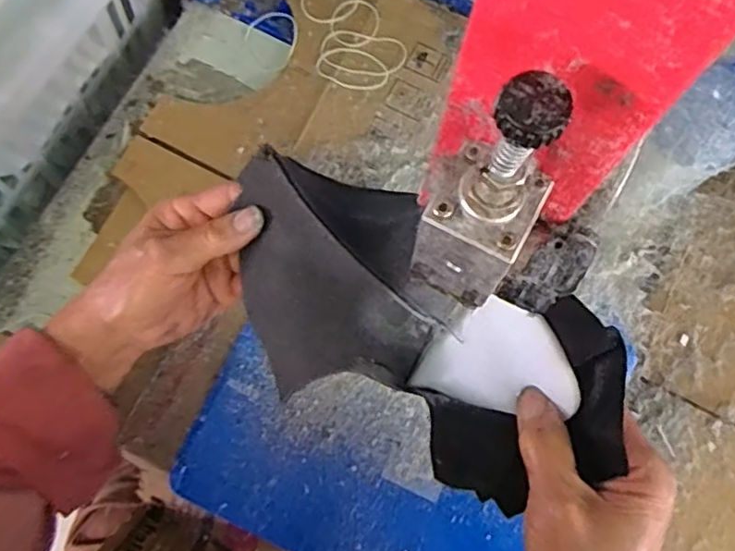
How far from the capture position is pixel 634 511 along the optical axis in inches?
11.28

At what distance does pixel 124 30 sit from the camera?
1.970ft

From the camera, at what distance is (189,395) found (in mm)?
503

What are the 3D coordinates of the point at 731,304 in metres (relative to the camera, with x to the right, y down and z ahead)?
(0.310, 0.025, 0.536)

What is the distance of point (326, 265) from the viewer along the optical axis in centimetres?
36.1

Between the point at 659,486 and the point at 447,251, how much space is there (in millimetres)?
161

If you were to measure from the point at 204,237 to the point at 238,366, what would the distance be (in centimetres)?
15.9

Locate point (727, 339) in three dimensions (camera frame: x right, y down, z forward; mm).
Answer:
(301, 54, 528)

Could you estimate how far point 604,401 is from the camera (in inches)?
11.87

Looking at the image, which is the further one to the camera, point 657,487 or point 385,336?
point 385,336

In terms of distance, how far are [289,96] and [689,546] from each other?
0.497m

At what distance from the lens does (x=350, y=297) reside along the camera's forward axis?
0.354 metres

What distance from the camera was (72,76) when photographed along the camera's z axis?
56.5cm

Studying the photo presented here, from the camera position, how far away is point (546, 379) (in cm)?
32.5

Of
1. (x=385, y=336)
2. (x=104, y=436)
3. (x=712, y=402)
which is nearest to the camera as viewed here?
(x=385, y=336)

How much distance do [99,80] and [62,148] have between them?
0.076 m

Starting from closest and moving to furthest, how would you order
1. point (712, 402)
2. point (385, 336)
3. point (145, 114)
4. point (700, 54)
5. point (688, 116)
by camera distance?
point (700, 54) < point (385, 336) < point (688, 116) < point (712, 402) < point (145, 114)

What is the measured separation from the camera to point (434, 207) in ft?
0.700

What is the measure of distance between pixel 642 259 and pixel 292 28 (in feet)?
1.269

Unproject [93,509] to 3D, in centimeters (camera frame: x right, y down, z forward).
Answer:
(-25.9, 22.2, 59.8)

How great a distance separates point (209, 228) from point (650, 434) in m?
0.377

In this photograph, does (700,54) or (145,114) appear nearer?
(700,54)

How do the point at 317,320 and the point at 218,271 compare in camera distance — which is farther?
the point at 218,271
